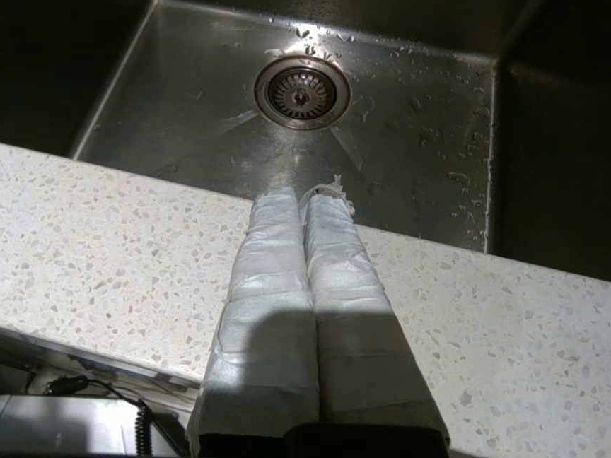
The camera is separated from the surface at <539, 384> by 22.3 centimeters.
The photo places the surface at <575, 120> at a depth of 40.1 centimeters.
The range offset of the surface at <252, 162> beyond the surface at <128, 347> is 29.7 centimeters.
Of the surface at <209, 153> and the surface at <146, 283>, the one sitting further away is the surface at <209, 153>.
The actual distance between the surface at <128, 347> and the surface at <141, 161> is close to 33.3 centimeters.
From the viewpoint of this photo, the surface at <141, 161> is 50.2 centimeters away.
